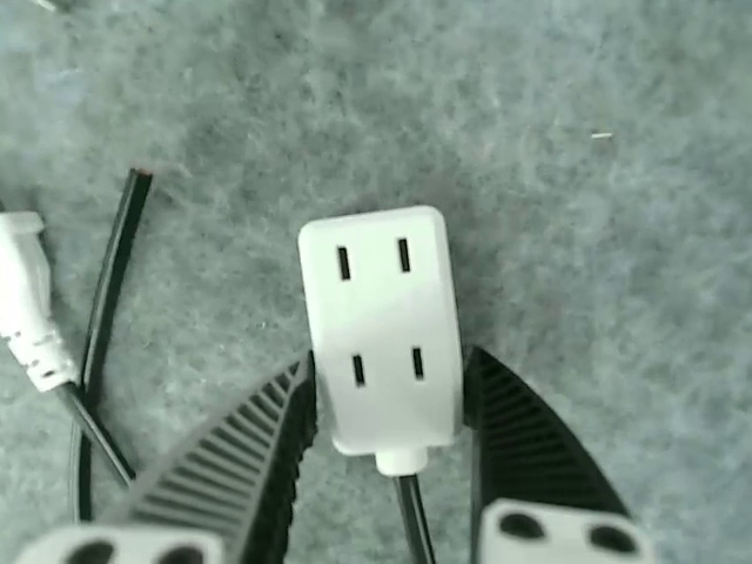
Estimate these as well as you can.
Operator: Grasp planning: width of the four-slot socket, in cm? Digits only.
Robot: 2.9
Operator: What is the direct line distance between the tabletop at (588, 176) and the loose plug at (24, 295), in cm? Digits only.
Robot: 13.5
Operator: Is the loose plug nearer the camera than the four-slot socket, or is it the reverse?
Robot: four-slot socket
